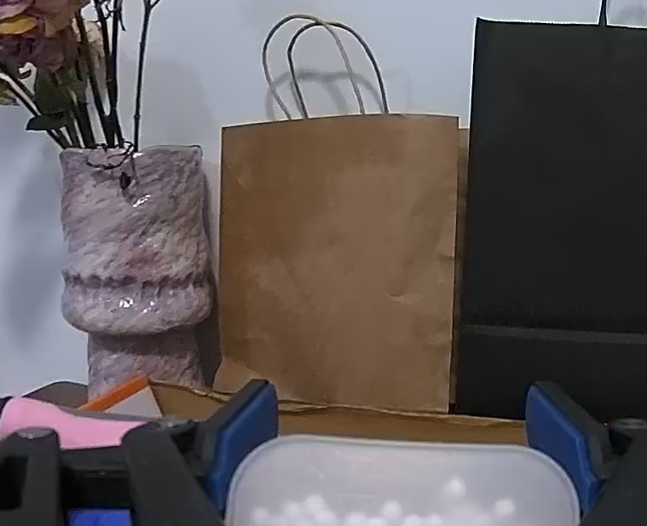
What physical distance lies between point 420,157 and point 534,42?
0.120 metres

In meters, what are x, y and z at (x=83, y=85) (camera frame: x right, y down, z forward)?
(-0.189, -0.134, 0.455)

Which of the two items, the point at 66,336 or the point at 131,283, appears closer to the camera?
the point at 131,283

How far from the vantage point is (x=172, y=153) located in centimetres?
48.4

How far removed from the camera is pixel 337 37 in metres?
0.518

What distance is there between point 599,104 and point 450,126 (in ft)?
0.386

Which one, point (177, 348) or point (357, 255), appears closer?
point (357, 255)

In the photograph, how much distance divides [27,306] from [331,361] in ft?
1.358

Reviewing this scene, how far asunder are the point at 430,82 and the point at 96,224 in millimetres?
290

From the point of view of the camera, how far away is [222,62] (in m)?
0.558

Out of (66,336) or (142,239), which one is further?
(66,336)

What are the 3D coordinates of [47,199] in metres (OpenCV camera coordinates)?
(-0.309, -0.067, 0.656)

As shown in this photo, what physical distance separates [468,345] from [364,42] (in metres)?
0.270

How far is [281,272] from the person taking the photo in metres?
0.497

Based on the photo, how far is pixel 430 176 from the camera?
1.478ft

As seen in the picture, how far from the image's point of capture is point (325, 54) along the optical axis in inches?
20.67

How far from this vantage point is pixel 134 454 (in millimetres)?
88

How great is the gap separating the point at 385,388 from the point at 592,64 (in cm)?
26.9

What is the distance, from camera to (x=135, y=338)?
500 millimetres

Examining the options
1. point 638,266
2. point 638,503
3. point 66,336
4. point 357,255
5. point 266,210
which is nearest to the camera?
point 638,503

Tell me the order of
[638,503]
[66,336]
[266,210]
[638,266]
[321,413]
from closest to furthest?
[638,503]
[638,266]
[321,413]
[266,210]
[66,336]

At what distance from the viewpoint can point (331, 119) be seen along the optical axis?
476 mm

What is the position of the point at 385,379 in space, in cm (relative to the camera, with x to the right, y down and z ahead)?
(4.5, 8.6, 45.8)
